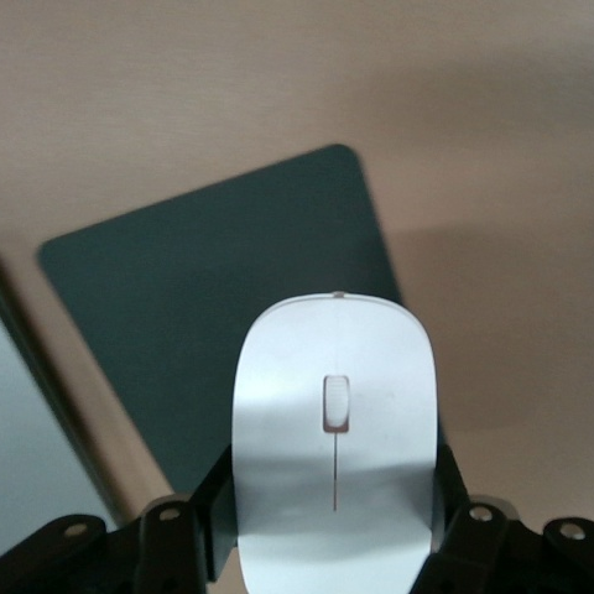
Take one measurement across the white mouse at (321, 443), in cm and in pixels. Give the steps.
Actual size ≈ 5.5 cm
Endpoints: (233, 443), (436, 443)
Apparent size = 436 - 233 = 203 px
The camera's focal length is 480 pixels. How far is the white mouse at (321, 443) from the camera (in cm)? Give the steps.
Depth = focal length · actual size / apparent size = 480 · 5.5 / 203 = 13.0 cm
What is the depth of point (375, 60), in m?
0.195
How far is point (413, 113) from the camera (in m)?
0.203
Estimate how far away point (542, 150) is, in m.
0.208
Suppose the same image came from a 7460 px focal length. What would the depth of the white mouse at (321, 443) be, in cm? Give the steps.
Depth = focal length · actual size / apparent size = 7460 · 5.5 / 203 = 202.1 cm
